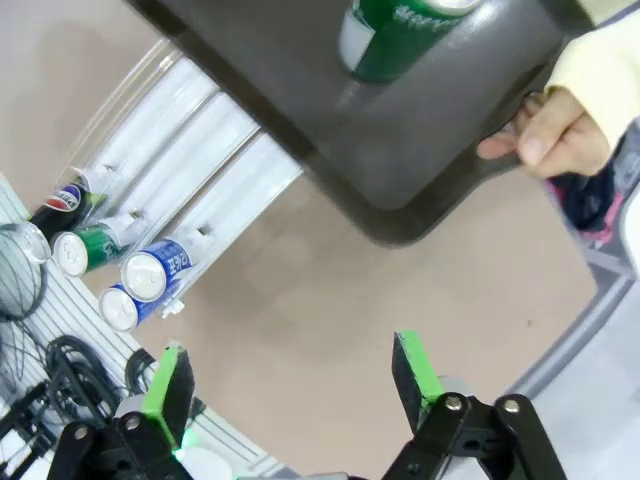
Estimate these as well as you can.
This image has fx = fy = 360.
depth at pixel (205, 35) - 16.3 in.
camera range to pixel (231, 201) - 18.5 in.
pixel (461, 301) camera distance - 18.0 in.
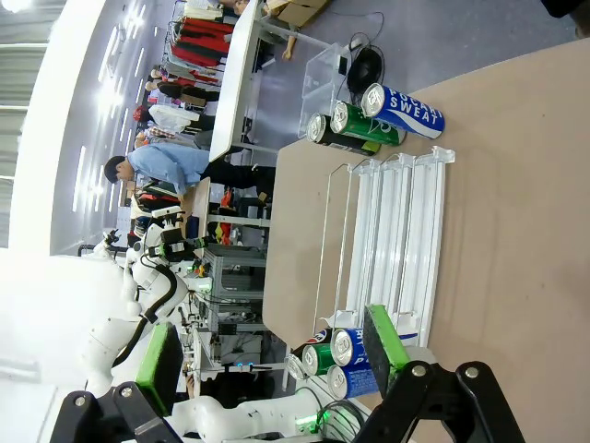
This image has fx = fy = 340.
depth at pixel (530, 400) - 12.8 in.
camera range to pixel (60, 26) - 128.0 in.
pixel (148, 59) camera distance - 196.7 in.
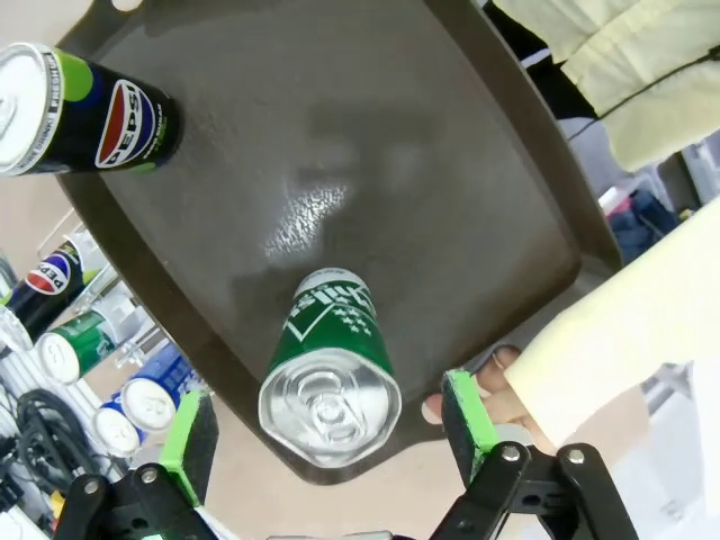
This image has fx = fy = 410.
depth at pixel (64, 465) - 21.6 in.
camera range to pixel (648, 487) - 40.8 in.
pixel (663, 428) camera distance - 45.9 in.
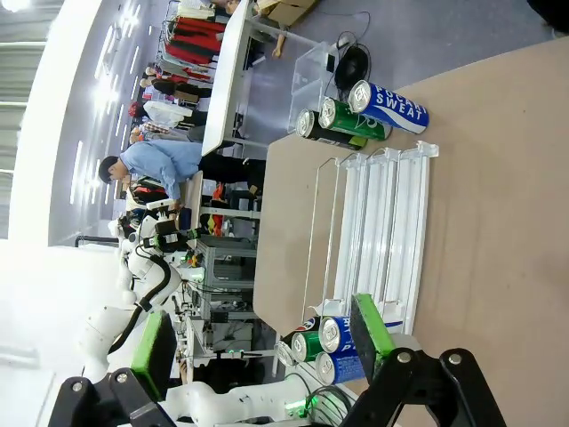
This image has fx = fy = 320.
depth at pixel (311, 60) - 108.3 in.
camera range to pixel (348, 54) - 88.5 in.
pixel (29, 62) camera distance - 126.5 in.
